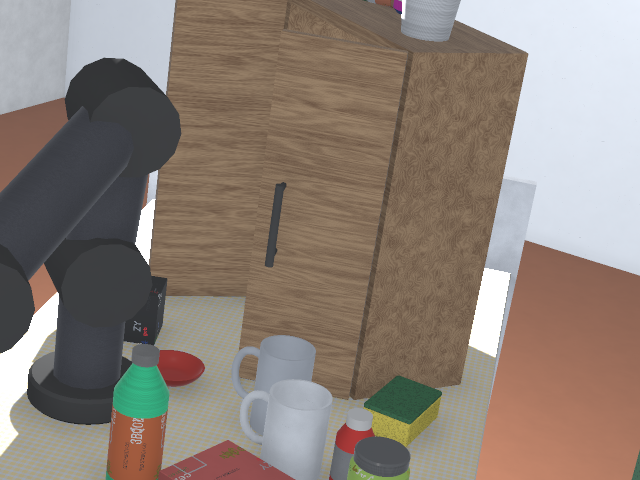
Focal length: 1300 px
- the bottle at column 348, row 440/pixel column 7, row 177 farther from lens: pixel column 7, row 177
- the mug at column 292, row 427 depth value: 1.5 metres
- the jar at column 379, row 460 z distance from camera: 1.3 metres
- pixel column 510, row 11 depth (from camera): 4.2 metres
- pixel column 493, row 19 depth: 4.3 metres
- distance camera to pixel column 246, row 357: 1.7 metres
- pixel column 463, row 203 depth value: 1.7 metres
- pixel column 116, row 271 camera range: 1.5 metres
